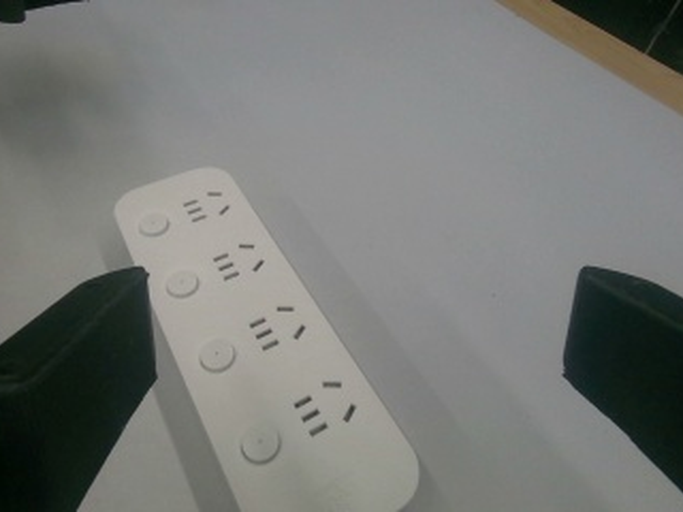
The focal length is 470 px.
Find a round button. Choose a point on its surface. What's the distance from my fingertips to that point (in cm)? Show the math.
Where the fingertips would meet: at (345, 282), depth ~ 11.2 cm
Round button: at (261, 442), depth ~ 17.8 cm
Ahead = object depth - fingertip depth = 17.8 - 11.2 = 6.6 cm
Right of the fingertips ~ -2.7 cm
Down from the fingertips ~ 6.5 cm
Distance = sqrt(ahead**2 + right**2 + down**2) = sqrt(6.6**2 + (-2.7)**2 + 6.5**2) = 9.6 cm
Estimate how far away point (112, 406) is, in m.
0.076
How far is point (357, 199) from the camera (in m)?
0.308
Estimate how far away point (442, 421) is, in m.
0.221
